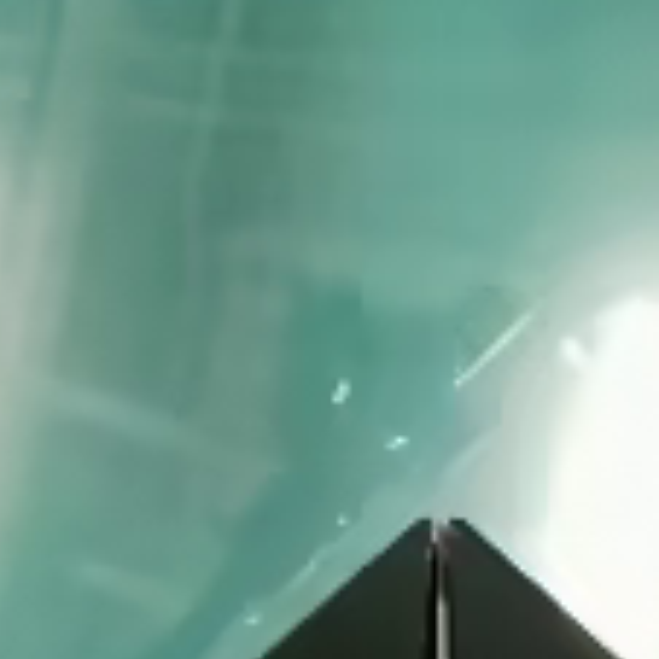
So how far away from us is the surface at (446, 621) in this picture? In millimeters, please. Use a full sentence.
Seen from the camera, the surface at (446, 621) lies at a depth of 143 millimeters.

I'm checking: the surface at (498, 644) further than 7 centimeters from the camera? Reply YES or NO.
YES.

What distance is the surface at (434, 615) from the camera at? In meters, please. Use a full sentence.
The surface at (434, 615) has a depth from the camera of 0.142 meters.

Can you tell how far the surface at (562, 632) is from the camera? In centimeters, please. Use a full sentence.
In this image, the depth of the surface at (562, 632) is roughly 13.1 centimeters.

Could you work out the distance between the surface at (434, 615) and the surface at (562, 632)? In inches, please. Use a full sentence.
A straight line from the surface at (434, 615) to the surface at (562, 632) would be 0.6 inches long.

